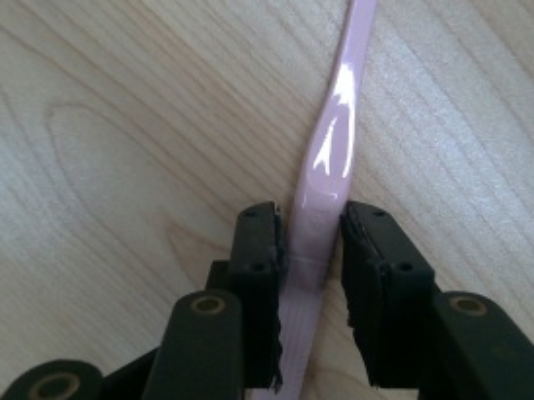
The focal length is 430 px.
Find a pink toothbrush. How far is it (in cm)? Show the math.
Pixel: (324, 180)
Edge pixels: (292, 207), (338, 218)
Size in the image = √((338 - 292)² + (218 - 207)²) = 47 px
True size ≈ 1.0 cm
Depth = focal length · true size / size in the image = 430 · 1.0 / 47 = 9.1 cm
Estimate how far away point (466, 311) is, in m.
0.066
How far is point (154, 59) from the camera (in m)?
0.106
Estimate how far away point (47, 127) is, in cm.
10.9
